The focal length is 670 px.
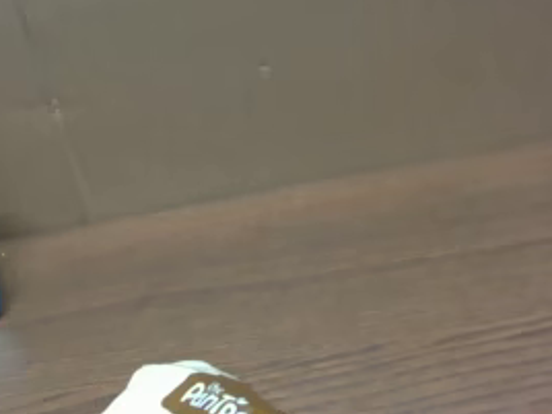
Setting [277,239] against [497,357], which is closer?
[497,357]

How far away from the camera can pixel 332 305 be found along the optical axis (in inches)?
17.86

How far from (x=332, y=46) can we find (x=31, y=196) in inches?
12.38

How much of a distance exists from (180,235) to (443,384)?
28.5 centimetres

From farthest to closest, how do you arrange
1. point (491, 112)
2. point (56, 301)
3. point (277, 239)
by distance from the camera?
point (491, 112) → point (277, 239) → point (56, 301)

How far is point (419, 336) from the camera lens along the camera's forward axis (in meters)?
0.411

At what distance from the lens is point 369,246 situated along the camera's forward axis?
1.701ft

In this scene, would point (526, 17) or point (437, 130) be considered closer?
point (526, 17)

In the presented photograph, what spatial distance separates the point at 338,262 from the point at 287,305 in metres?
0.062

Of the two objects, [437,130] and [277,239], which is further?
[437,130]

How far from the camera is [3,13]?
553 mm

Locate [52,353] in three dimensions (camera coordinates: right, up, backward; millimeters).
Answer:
(-156, -103, -450)

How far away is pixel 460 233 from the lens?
51.3 centimetres

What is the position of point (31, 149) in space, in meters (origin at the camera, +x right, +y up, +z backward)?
(-0.230, 0.055, -0.607)

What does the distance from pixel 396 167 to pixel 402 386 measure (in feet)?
0.978

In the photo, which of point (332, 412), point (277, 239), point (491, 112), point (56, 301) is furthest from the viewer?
point (491, 112)

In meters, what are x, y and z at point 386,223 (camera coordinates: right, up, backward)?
(0.085, -0.013, -0.545)

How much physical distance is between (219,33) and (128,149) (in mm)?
135

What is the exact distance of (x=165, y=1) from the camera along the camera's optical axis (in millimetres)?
560

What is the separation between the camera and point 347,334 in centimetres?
42.1

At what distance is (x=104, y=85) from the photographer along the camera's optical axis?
58.6 cm

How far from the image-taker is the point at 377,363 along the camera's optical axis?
1.288ft

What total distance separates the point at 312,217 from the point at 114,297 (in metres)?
0.181
